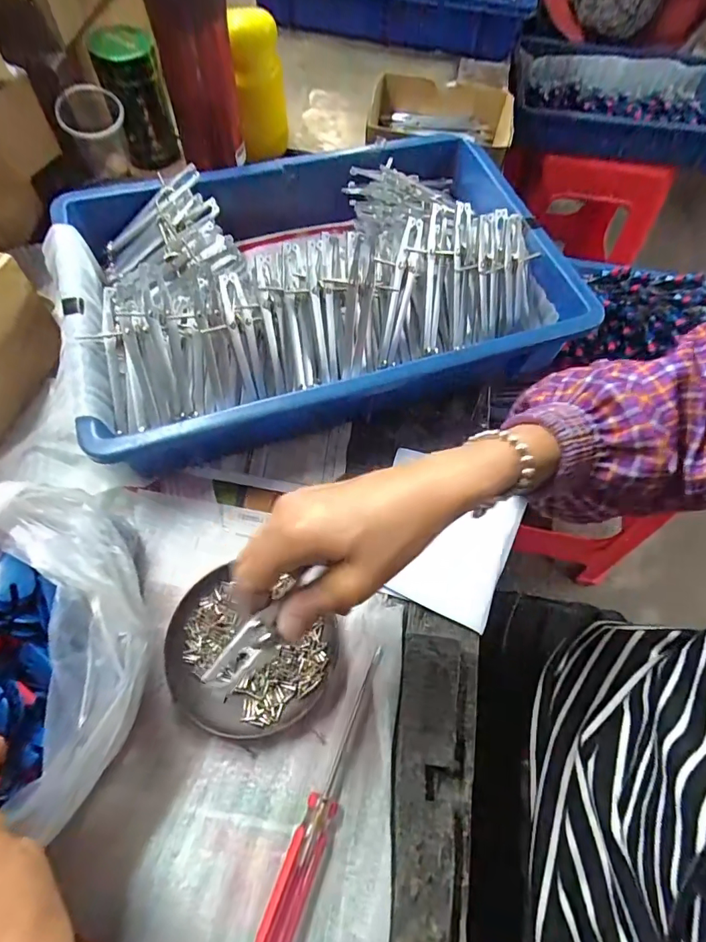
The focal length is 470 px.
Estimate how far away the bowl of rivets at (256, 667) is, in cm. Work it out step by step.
Opposite edges: (172, 614), (327, 697)
Real span ≈ 12.6 cm
Span in the image = √((327 − 172)² + (697 − 614)²) = 176 px
Depth = focal length × real span / span in the image = 470 × 12.6 / 176 = 33.6 cm
